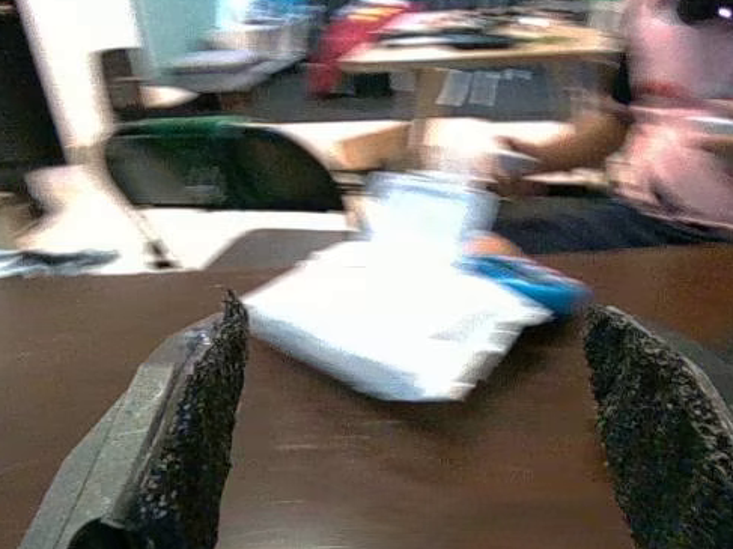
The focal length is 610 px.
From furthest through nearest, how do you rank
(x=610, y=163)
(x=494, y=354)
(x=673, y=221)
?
(x=610, y=163) > (x=673, y=221) > (x=494, y=354)

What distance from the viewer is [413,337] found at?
31.7 centimetres

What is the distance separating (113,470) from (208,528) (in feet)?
0.069

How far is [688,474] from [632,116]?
37.06 inches

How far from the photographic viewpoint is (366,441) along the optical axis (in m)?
0.298

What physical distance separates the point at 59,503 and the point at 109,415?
0.013m

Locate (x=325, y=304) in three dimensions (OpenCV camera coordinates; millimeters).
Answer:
(-24, 18, 363)

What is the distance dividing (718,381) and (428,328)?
0.790 feet

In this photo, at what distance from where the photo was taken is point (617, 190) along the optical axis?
0.901 m

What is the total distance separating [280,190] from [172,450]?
0.817m

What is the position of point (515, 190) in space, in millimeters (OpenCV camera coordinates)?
(229, -129, 934)

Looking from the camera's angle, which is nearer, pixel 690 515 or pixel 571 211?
pixel 690 515

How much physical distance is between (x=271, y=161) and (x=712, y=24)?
581 mm

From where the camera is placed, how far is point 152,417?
0.077 metres

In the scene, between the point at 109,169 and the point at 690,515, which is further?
the point at 109,169

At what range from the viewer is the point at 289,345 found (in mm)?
372

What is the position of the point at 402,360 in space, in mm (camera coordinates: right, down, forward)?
(18, 43, 305)

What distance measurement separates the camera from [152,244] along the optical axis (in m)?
1.035

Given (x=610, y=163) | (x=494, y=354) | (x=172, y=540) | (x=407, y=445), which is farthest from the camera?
(x=610, y=163)

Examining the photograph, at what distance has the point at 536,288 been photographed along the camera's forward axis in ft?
1.163

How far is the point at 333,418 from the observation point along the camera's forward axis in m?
0.315

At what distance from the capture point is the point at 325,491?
0.273 meters

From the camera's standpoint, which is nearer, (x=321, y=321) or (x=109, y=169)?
(x=321, y=321)
